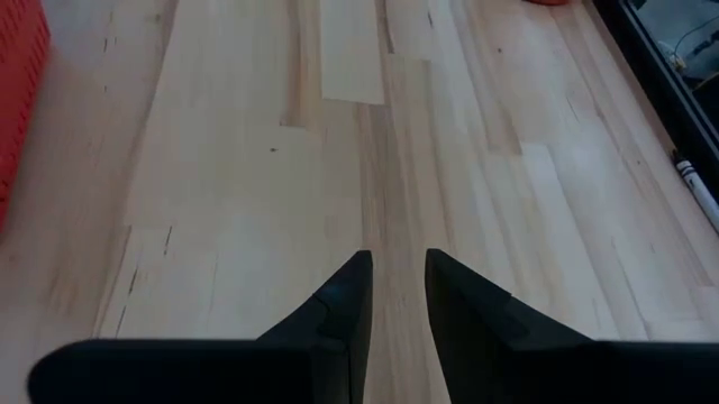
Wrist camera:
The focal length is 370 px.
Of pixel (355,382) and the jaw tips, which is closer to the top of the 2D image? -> The jaw tips are closer to the top edge than pixel (355,382).
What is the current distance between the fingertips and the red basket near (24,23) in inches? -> 8.0 inches away.
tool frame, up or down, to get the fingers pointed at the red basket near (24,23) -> Shift up.
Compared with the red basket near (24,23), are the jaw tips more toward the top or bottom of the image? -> The jaw tips are nearer the bottom of the image than the red basket near (24,23).
